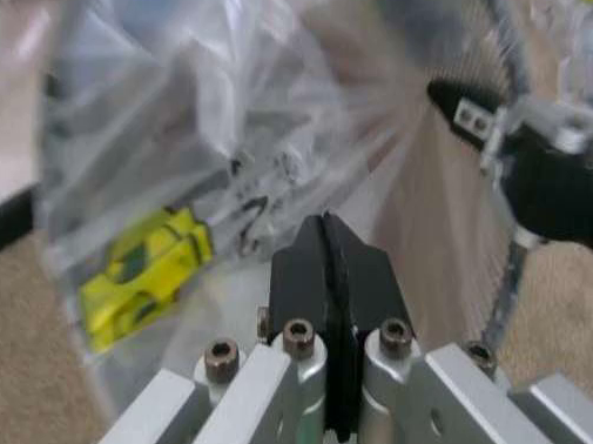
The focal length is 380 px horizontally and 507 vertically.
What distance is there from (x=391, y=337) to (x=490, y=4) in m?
0.168

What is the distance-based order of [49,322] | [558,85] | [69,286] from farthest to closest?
[558,85] > [49,322] > [69,286]

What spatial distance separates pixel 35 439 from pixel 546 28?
1048mm

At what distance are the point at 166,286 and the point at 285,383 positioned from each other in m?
0.107

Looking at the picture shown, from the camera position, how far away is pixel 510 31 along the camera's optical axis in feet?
0.636

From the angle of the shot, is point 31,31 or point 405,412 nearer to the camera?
point 405,412

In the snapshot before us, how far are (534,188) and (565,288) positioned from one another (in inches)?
20.57

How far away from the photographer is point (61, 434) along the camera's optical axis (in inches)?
15.65

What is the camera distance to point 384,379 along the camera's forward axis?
0.085 metres

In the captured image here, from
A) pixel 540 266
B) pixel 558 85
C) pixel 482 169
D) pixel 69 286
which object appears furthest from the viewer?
pixel 558 85

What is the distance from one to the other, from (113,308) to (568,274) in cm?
65.8

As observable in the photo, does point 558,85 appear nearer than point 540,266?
No

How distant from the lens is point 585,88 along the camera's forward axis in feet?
2.452

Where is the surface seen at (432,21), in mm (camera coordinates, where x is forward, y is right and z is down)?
(211, 74, -82)

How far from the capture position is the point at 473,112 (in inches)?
8.17

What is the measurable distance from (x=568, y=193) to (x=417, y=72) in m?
0.098

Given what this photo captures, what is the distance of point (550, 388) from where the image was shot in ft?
0.243

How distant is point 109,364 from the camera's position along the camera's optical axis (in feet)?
0.510

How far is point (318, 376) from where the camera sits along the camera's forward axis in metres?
0.086

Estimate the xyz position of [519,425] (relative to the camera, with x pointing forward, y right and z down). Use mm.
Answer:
(64, 38, 26)

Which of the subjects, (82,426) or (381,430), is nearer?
(381,430)

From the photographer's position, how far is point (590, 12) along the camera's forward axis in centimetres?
78.1

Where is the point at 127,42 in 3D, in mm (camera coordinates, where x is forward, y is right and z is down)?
(159, -70, -56)
